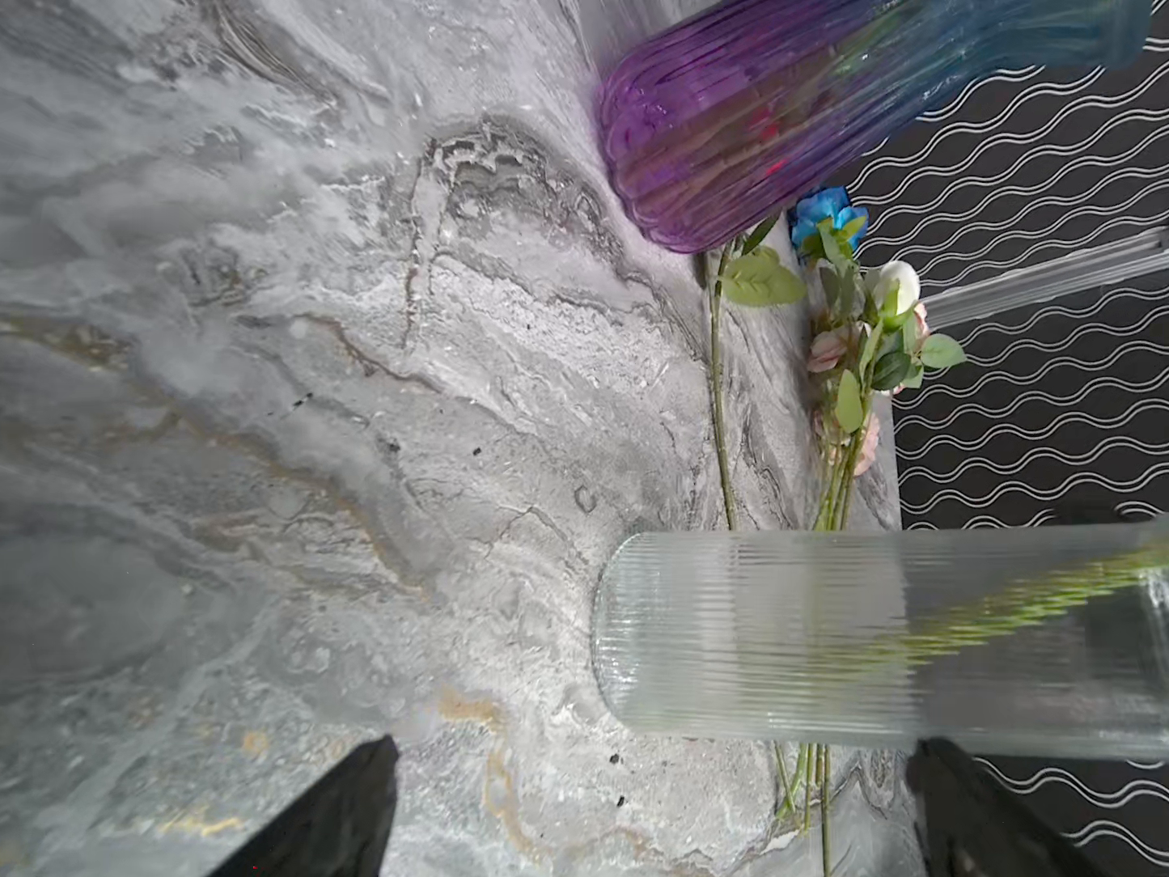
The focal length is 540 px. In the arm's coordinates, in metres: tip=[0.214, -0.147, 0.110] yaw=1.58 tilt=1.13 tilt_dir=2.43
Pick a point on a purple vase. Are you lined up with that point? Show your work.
Purple vase: pixel (764, 92)
Spot straight below the gripper: (346, 716)
Offset right in the image ≈ 0.103 m
Offset up in the image ≈ 0.241 m
Image right, in the arm's axes = (cos(yaw), sin(yaw)) = (cos(1.58), sin(1.58)) = (-0.009, 1.000)
Image up, in the arm's axes = (-sin(yaw), cos(yaw)) = (-1.000, -0.009)
Move = offset right × image right + offset up × image up = 0.103 × (-0.009, 1.000) + 0.241 × (-1.000, -0.009) = (-0.242, 0.101) m
Target = tip + move = (0.214, -0.147) + (-0.242, 0.101) = (-0.028, -0.046) m
Distance to move = √((-0.242)² + 0.101²) = 0.262 m
Lined up (within 0.02 m)? 0.262 ≥ 0.02, so no
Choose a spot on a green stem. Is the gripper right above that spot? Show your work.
Green stem: pixel (716, 366)
Spot straight below the gripper: (346, 716)
Offset right in the image ≈ 0.213 m
Offset up in the image ≈ 0.180 m
Image right, in the arm's axes = (cos(yaw), sin(yaw)) = (cos(1.58), sin(1.58)) = (-0.009, 1.000)
Image up, in the arm's axes = (-sin(yaw), cos(yaw)) = (-1.000, -0.009)
Move = offset right × image right + offset up × image up = 0.213 × (-0.009, 1.000) + 0.180 × (-1.000, -0.009) = (-0.182, 0.211) m
Target = tip + move = (0.214, -0.147) + (-0.182, 0.211) = (0.032, 0.064) m
Distance to move = √((-0.182)² + 0.211²) = 0.279 m
Lined up (within 0.02 m)? 0.279 ≥ 0.02, so no
